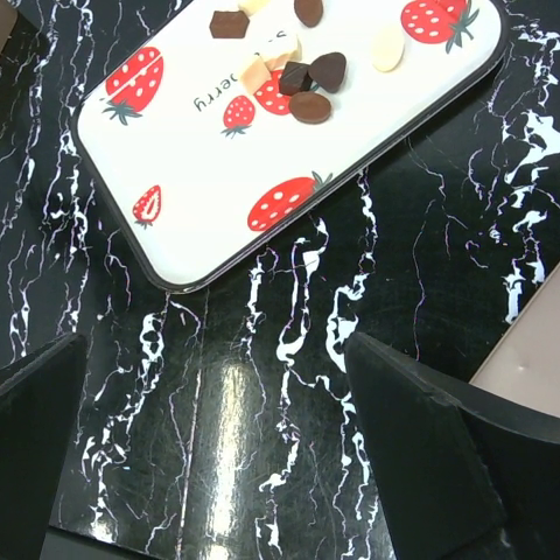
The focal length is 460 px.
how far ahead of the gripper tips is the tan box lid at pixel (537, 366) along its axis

I'd say 69 millimeters.

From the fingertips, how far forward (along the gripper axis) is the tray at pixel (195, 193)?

260 millimeters.

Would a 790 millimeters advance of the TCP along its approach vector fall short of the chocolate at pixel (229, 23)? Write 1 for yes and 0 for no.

0

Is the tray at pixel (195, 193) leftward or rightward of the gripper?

Pretty sure it's left.

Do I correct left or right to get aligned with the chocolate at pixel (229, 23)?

My answer: right.

